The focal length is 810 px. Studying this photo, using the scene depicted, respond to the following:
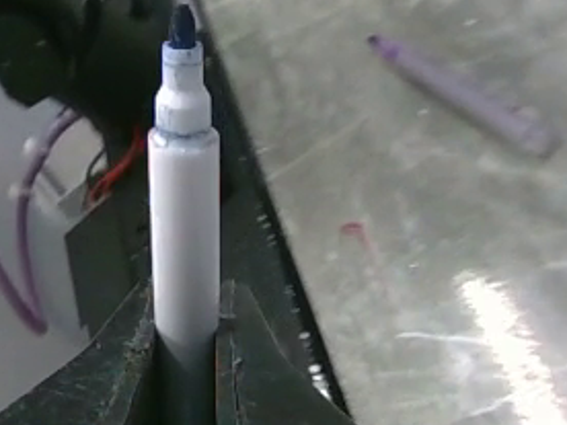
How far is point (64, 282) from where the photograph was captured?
452 mm

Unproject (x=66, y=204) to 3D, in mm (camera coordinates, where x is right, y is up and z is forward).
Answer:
(-129, 5, 472)

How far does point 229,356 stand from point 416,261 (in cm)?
23.3

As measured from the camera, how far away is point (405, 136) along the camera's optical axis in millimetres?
355

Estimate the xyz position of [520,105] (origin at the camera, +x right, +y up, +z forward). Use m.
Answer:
(0.093, 0.042, 0.327)

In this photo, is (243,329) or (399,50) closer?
(243,329)

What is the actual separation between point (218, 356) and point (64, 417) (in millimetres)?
28

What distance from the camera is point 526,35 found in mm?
337

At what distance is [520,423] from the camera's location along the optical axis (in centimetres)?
28.4

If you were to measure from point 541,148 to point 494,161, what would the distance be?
0.020 m

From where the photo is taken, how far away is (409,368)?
315mm

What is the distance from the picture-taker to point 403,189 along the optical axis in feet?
1.134

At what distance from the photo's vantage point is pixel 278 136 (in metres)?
0.399

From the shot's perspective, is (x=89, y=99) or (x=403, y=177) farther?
(x=89, y=99)

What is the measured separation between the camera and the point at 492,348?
299mm

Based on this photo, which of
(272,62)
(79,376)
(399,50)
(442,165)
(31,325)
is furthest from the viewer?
(31,325)

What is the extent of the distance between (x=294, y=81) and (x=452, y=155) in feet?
0.337

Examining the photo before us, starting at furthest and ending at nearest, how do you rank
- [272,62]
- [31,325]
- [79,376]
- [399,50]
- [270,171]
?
[31,325] → [272,62] → [270,171] → [399,50] → [79,376]

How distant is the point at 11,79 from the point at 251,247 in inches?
5.53

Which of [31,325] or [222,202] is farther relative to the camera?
[31,325]

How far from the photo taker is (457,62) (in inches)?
13.87

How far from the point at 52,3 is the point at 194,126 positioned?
0.280m

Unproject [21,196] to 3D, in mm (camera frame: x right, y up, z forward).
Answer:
(-164, 10, 495)
